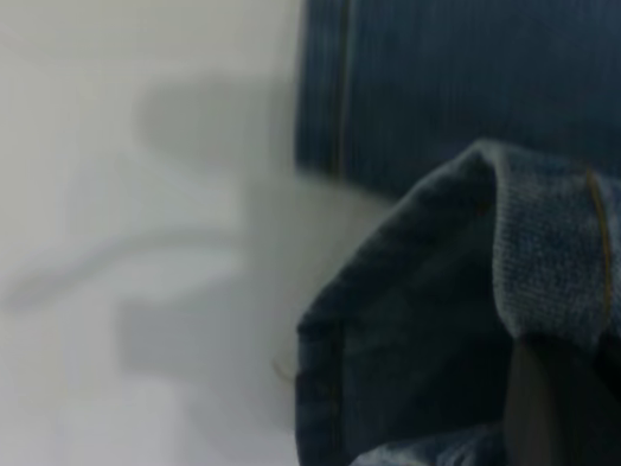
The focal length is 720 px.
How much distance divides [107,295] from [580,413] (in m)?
0.159

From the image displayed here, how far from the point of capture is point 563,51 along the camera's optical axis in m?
0.226

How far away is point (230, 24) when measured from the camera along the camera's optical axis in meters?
0.228

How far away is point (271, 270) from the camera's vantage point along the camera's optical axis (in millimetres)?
221

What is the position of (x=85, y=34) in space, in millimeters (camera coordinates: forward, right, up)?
(228, -71, 63)

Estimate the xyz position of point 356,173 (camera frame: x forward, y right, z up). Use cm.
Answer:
(22.6, 1.4, 1.9)

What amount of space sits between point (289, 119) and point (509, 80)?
6.8 cm

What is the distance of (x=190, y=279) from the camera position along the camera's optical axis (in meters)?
0.221

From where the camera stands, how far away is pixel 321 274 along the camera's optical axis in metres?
0.225

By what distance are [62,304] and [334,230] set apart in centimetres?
8.7

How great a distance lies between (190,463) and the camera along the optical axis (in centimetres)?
22.1

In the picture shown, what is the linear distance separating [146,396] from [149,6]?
0.122 metres

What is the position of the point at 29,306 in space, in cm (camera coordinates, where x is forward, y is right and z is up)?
(22.4, -8.7, -2.3)

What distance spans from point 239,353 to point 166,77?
0.292 ft

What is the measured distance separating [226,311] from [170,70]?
77mm

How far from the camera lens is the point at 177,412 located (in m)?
0.221

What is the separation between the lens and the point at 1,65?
0.228 m

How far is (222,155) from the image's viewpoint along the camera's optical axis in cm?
22.5
